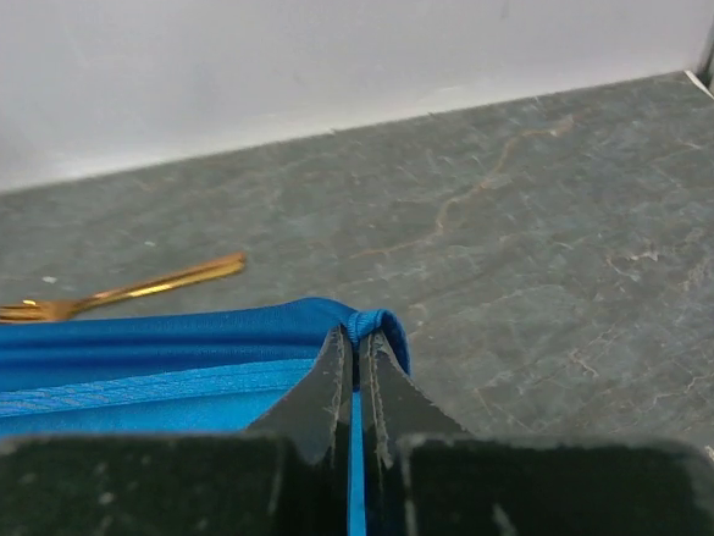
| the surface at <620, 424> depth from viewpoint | 12.2in |
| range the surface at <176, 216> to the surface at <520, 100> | 14.3in |
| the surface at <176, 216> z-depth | 20.4in |
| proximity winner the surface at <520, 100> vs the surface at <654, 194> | the surface at <654, 194> |
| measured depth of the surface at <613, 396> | 12.7in |
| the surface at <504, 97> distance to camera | 21.5in |
